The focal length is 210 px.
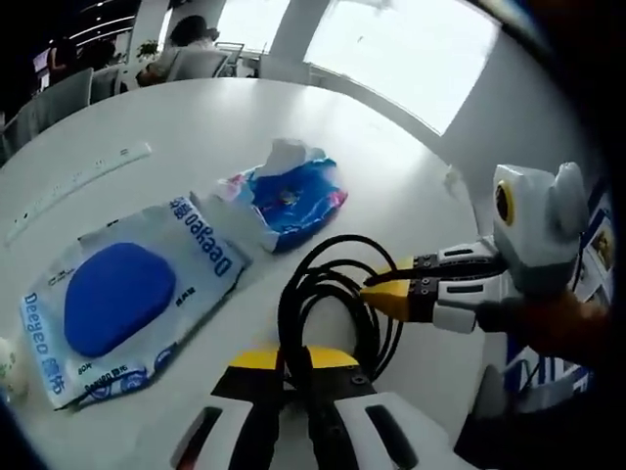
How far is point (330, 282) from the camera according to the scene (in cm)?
17.6

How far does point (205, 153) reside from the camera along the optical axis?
238 millimetres

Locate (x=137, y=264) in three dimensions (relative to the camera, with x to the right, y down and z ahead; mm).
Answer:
(-133, 14, 123)

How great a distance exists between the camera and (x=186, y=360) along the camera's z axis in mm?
109

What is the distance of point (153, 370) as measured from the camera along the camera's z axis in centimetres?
9.1

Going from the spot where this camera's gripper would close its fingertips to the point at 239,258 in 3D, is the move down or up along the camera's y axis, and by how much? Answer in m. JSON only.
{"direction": "up", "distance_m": 0.041}

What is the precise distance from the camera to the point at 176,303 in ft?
0.412

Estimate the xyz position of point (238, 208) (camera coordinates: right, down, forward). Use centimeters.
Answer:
(-6.7, -3.7, 19.3)

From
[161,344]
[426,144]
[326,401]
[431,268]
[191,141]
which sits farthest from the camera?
[426,144]

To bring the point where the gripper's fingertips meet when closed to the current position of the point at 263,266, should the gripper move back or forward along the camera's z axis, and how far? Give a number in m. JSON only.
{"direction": "forward", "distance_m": 0.046}

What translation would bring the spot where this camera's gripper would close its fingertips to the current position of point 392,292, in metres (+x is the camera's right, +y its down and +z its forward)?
(0.060, -0.020, 0.003)

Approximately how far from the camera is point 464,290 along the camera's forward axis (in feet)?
0.317

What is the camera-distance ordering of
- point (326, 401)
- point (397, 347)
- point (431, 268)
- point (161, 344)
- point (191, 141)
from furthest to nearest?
1. point (191, 141)
2. point (397, 347)
3. point (431, 268)
4. point (161, 344)
5. point (326, 401)

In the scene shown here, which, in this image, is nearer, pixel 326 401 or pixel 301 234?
pixel 326 401

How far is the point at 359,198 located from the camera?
27.0cm

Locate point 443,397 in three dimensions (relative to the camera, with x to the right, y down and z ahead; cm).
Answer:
(14.2, 15.6, 13.6)

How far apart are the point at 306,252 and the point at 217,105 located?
0.405 metres

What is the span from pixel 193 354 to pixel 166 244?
0.091m

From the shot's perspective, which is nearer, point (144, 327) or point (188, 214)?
point (144, 327)

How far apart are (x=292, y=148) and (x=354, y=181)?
0.483ft

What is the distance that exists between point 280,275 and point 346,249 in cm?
7.7

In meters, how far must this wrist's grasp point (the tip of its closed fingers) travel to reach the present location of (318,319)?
0.036

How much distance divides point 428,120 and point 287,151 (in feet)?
6.279

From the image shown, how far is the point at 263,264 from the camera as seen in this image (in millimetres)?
171

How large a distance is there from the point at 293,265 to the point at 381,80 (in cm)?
210.1

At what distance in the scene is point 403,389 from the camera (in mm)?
137

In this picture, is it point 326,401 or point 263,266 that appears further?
point 263,266
